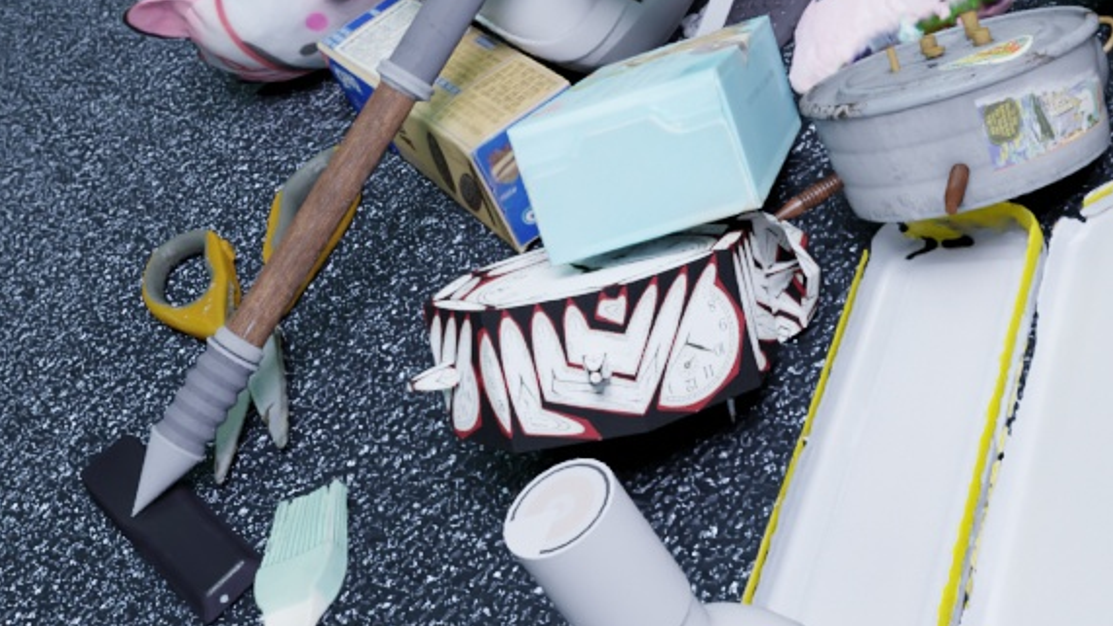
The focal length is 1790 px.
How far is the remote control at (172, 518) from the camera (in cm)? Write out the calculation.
Edges: (99, 453), (238, 598)
True size across the view ≈ 8.0 cm
Size in pixels = √((238 - 99)² + (598 - 453)²) = 201 px
Distance from the camera = focal length × true size / size in pixels = 1790 × 8.0 / 201 = 71.2 cm
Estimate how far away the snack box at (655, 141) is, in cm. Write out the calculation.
Edges: (522, 184), (795, 97)
True size across the view ≈ 10.5 cm
Size in pixels = √((795 - 522)² + (184 - 97)²) = 287 px
Distance from the camera = focal length × true size / size in pixels = 1790 × 10.5 / 287 = 65.5 cm
